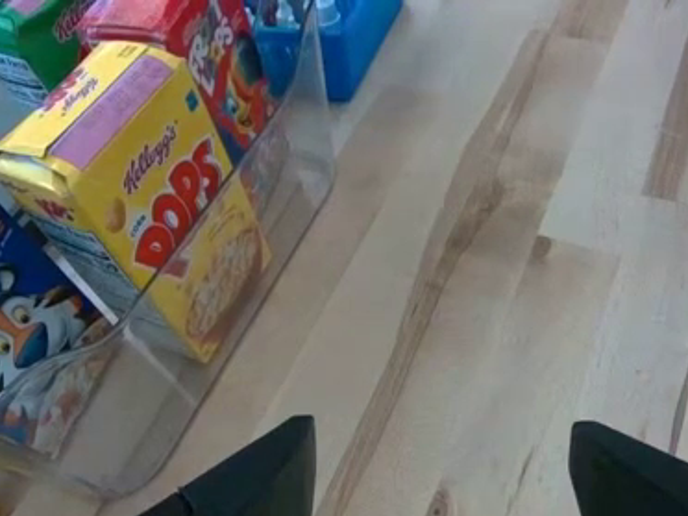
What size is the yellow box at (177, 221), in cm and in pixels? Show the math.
Real size ~ 12.4 cm
Endpoints: (61, 87), (245, 299)
Size in pixels = sqrt((245 - 61)**2 + (299 - 87)**2) = 281 px
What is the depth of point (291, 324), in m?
0.307
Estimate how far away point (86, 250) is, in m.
0.226
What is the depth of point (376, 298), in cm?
30.8
